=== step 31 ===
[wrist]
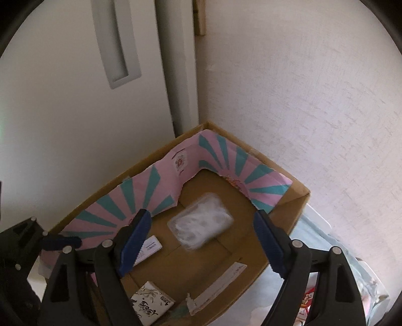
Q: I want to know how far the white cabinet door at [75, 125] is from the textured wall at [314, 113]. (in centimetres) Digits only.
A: 28.2
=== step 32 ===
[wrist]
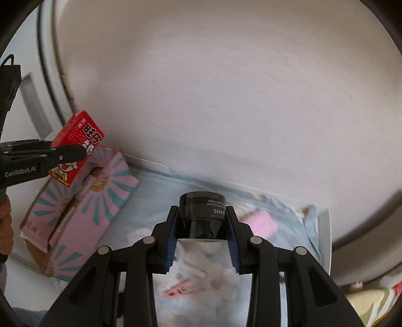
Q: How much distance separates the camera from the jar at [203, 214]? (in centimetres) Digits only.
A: 10.0
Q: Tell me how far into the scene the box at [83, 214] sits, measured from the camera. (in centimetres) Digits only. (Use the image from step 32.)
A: 21.6
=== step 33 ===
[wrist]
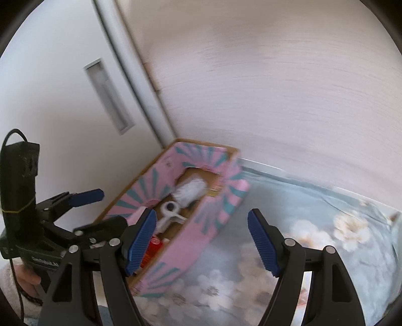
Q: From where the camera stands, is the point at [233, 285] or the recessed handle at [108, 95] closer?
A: point at [233, 285]
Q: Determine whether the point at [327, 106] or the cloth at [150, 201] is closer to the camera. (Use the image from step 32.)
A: point at [327, 106]
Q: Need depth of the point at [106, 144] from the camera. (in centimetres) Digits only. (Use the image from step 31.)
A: 20.0
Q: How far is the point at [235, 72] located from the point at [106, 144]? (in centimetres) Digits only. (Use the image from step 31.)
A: 20.7
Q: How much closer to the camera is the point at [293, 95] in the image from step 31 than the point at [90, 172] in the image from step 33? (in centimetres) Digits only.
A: 17.4
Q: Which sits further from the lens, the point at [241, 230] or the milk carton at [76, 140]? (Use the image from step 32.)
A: milk carton at [76, 140]
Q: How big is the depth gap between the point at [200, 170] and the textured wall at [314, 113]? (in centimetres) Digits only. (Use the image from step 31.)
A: 12.5
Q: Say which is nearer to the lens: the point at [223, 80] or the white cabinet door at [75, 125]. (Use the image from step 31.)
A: white cabinet door at [75, 125]
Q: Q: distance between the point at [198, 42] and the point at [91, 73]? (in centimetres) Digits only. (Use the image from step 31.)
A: 15.4
